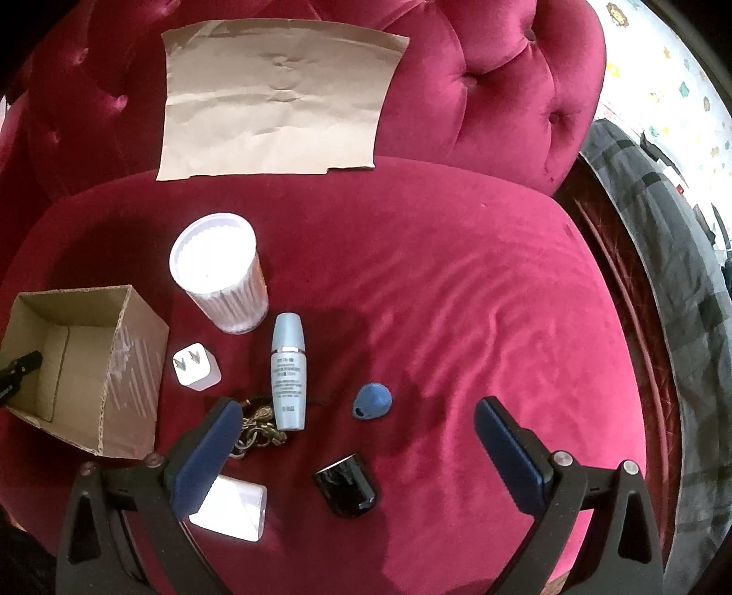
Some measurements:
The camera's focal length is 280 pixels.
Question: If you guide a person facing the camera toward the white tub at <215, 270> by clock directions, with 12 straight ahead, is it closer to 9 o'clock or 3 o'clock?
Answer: 3 o'clock

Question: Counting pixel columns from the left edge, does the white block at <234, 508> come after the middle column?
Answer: no

